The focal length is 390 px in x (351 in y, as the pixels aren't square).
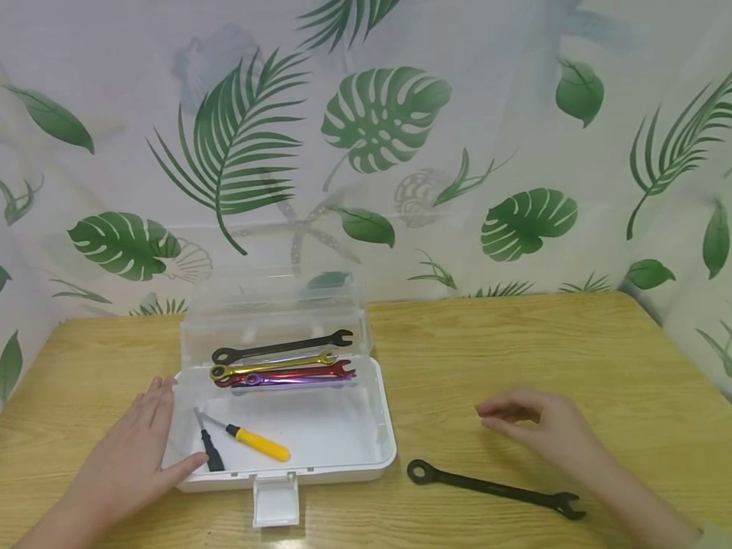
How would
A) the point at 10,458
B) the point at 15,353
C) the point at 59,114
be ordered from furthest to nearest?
the point at 15,353 → the point at 10,458 → the point at 59,114

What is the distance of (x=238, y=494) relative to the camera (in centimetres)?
45.3

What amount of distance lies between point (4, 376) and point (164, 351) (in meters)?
0.212

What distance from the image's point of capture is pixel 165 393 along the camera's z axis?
464 millimetres

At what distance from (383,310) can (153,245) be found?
0.383 m

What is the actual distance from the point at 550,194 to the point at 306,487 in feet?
1.744

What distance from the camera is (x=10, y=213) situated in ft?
1.583

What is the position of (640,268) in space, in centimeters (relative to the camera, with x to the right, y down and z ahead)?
(46.4, -1.1, 72.2)

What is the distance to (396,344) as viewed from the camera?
2.057ft

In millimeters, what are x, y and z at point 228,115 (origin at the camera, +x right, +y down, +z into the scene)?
(-154, -198, 428)

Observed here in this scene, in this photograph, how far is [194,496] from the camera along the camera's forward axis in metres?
0.447

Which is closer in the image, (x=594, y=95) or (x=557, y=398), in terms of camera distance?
(x=557, y=398)

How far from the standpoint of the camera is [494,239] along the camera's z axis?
2.020 ft

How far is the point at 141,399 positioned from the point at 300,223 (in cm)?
32.5

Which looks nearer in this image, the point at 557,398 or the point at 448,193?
the point at 557,398

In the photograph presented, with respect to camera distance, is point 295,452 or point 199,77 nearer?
point 199,77

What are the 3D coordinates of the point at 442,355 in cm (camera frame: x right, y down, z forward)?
(11.4, 13.6, 61.6)

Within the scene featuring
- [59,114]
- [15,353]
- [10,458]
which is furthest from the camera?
[15,353]

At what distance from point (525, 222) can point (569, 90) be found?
0.201 meters

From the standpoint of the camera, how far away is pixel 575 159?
53.6cm

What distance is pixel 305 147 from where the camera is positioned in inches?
18.64

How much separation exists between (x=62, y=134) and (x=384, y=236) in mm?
426

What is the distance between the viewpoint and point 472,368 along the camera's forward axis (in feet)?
1.952
